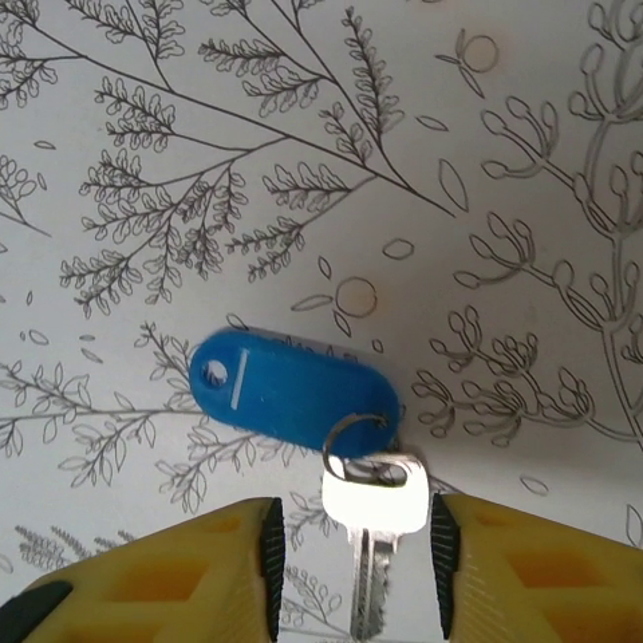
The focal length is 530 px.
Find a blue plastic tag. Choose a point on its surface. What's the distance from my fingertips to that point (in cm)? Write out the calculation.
Where the fingertips would meet: pixel (357, 520), depth ≈ 9.3 cm
Blue plastic tag: pixel (261, 385), depth ≈ 11.8 cm
Ahead = object depth - fingertip depth = 11.8 - 9.3 = 2.5 cm
Right of the fingertips ≈ -2.1 cm
Down from the fingertips ≈ -2.1 cm
Total distance = sqrt(ahead^2 + right^2 + down^2) = sqrt(2.5^2 + (-2.1)^2 + (-2.1)^2) = 3.9 cm
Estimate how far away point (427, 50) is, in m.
0.104
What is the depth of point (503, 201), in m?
0.107
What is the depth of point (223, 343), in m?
0.119
